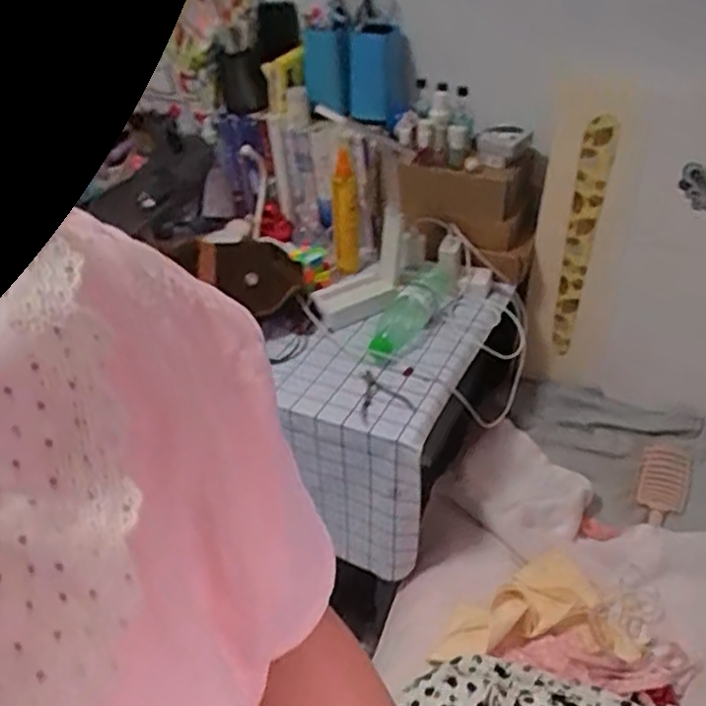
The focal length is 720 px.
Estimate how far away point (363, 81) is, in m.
1.213
